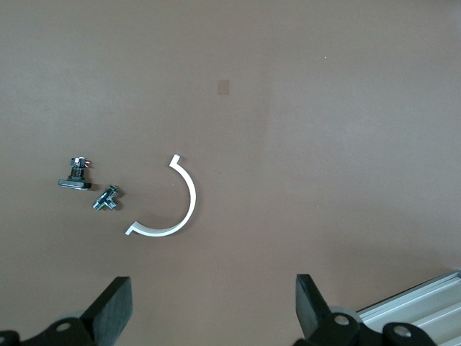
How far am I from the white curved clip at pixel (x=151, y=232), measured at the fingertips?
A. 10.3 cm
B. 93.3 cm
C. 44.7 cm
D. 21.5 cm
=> C
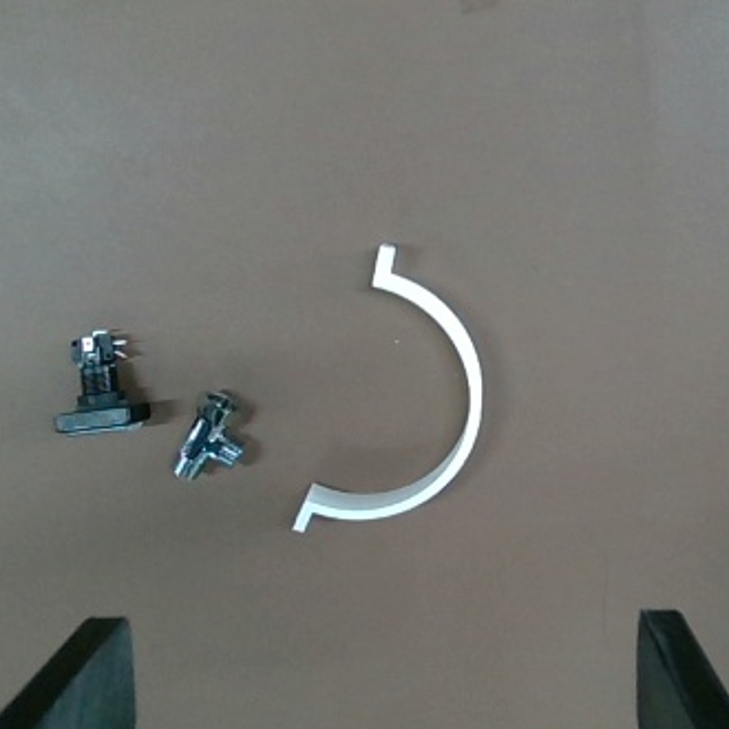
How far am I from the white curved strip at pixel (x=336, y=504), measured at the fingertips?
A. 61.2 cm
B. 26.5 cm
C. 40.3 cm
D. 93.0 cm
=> C
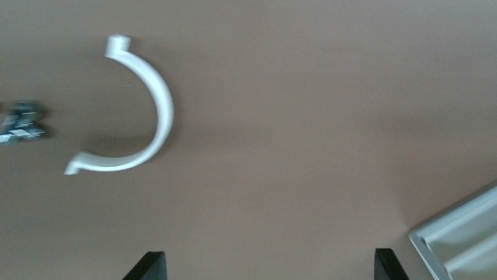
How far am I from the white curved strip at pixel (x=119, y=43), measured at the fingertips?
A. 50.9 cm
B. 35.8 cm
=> B
